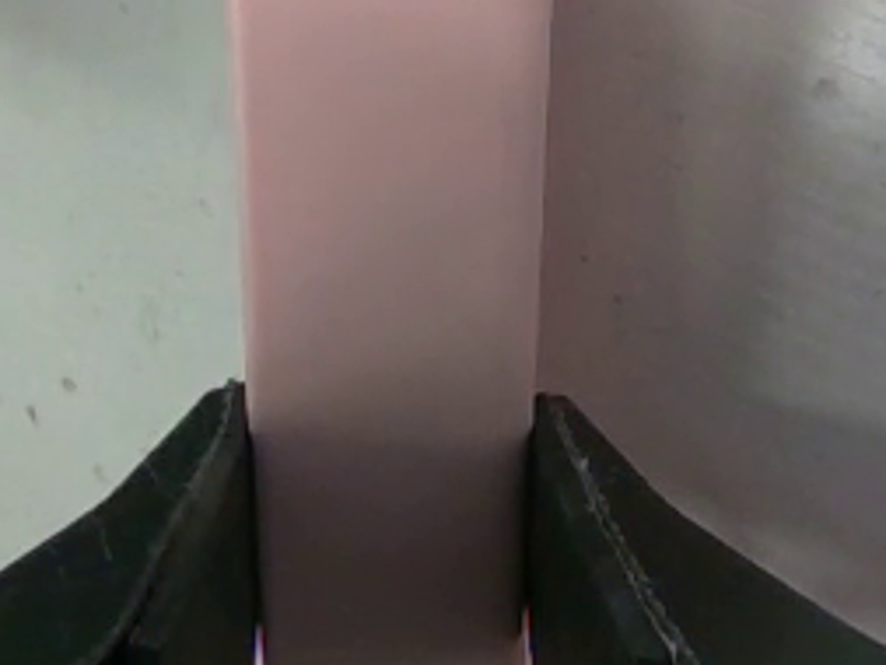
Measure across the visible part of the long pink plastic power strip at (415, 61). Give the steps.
True size ≈ 2.5 cm
Endpoints: (236, 61), (544, 61)
Size in the image = 544 − 236 = 308 px
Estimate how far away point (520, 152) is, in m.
0.117
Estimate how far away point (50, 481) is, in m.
0.245
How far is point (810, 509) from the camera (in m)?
0.145
